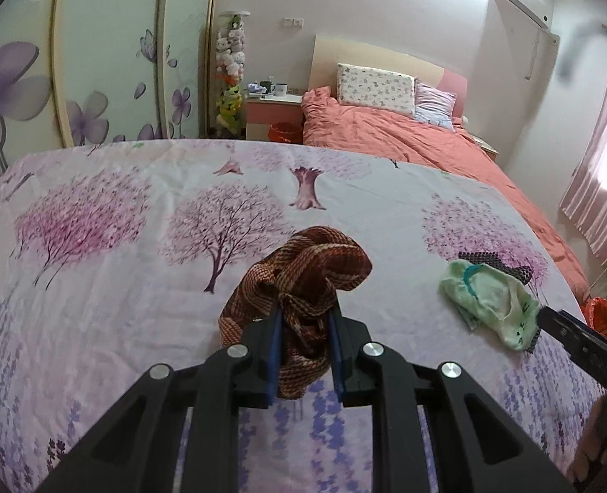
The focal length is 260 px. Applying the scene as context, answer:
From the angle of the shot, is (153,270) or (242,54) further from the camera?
(242,54)

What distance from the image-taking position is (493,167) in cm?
136.3

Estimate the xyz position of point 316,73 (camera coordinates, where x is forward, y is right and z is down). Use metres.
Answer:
(1.702, 0.098, -1.366)

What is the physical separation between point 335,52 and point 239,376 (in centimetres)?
219.2

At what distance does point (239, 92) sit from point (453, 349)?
208.5 cm

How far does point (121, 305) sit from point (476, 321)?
0.294 m

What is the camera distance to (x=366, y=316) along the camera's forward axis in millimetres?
186

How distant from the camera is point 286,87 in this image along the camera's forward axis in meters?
1.849

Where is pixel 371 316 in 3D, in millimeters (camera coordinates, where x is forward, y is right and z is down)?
(186, 52, 53)

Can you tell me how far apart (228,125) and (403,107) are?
4.662ft

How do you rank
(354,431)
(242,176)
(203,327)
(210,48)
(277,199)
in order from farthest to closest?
(210,48)
(242,176)
(277,199)
(203,327)
(354,431)

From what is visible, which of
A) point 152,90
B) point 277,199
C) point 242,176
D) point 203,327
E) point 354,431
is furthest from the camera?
point 152,90

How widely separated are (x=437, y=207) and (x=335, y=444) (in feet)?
1.023

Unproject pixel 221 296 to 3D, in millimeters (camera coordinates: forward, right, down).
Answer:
(180, -60, 37)

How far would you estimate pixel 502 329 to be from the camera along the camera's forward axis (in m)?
0.170

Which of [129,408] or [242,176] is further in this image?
[242,176]

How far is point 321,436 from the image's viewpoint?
12.0cm

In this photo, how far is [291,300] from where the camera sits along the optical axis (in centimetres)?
10.3

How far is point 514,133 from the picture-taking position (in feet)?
6.590

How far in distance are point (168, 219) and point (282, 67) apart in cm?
207.4

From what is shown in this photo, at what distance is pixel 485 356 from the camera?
0.164 m

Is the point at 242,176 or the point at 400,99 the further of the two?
the point at 400,99

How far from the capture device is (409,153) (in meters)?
1.167
